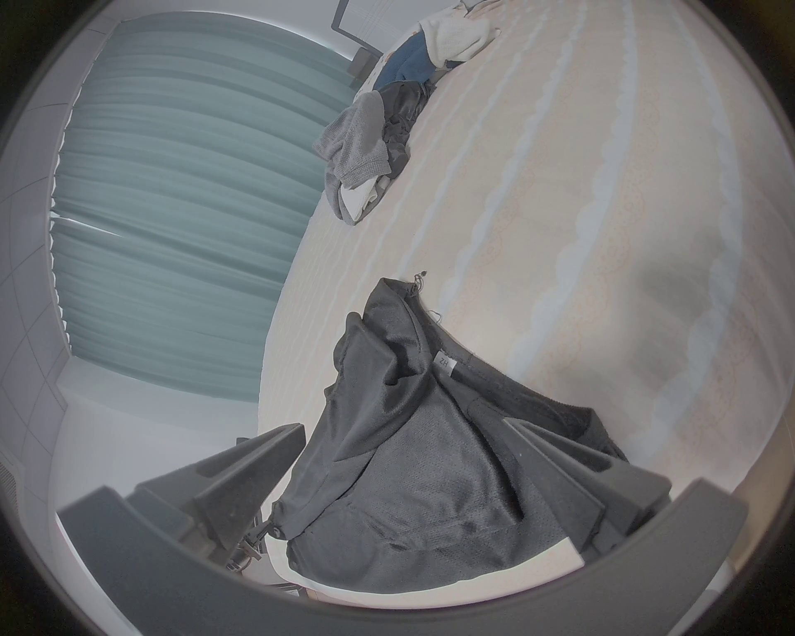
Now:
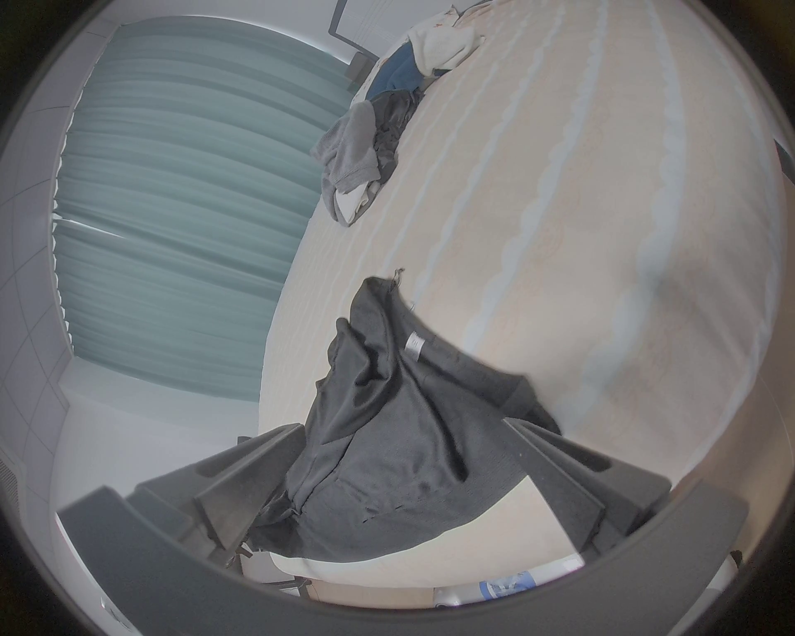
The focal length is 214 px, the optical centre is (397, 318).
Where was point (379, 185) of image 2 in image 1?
[389, 180]
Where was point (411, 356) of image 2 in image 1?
[443, 374]
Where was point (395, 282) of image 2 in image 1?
[416, 286]
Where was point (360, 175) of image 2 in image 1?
[369, 169]
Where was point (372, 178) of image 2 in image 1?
[382, 172]
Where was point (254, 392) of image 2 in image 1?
[253, 393]
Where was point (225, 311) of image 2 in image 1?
[224, 312]
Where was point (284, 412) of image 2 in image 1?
[286, 415]
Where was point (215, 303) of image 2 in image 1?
[213, 303]
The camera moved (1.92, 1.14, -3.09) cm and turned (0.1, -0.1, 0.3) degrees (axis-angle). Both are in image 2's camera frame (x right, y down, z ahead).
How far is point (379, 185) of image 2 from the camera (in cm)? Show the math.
Match in image 1: (389, 180)
Lens distortion: too large to triangulate
Depth by eye: about 34.6 cm
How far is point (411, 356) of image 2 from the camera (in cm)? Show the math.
Match in image 1: (443, 374)
Lens distortion: small
With the camera's turn undone = (443, 374) rotated by (-0.1, 0.1, -0.3) degrees = (444, 374)
Shift in x = 444 - 411 = 33 px
Pixels from centre = 444 - 397 = 47 px
Depth = (focal length * move right - pixels from centre * move ahead) / shift = (214 * 1.92 - 47 * (-3.09)) / 33 = (410.88 - (-145.23)) / 33 = 556.11 / 33 = 16.9 cm
